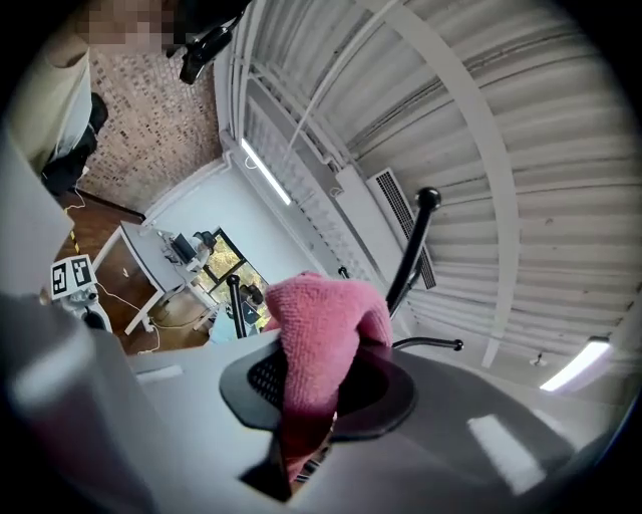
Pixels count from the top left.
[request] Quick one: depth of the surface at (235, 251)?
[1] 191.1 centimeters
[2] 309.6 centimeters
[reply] 2
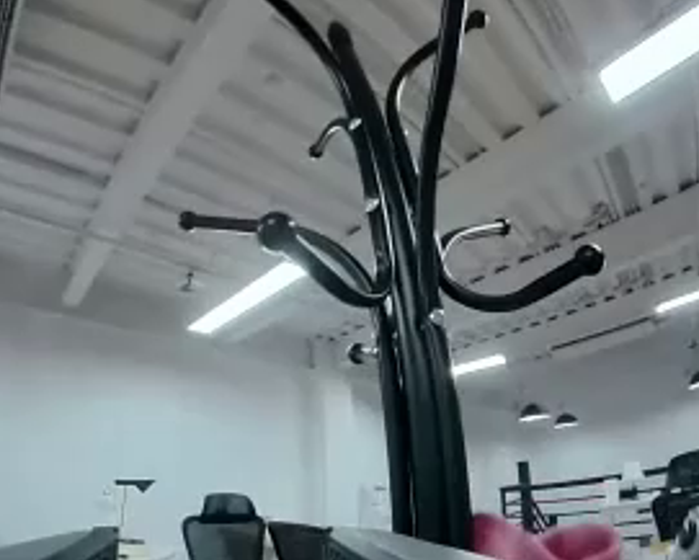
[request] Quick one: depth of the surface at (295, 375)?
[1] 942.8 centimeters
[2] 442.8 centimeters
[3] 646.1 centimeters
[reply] 2
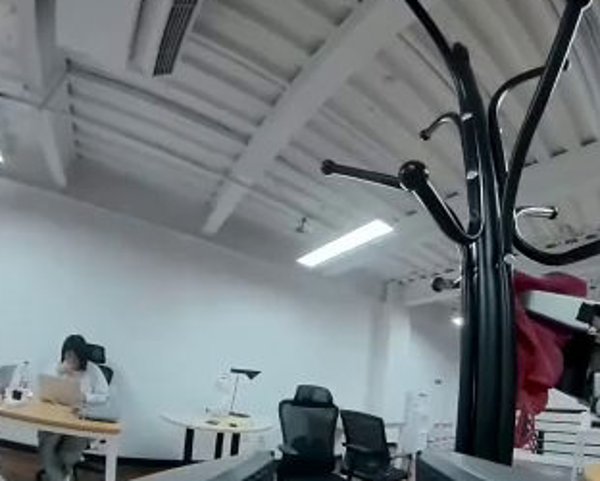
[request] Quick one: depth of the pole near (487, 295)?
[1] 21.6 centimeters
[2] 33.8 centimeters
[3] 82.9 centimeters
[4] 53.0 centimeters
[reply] 1
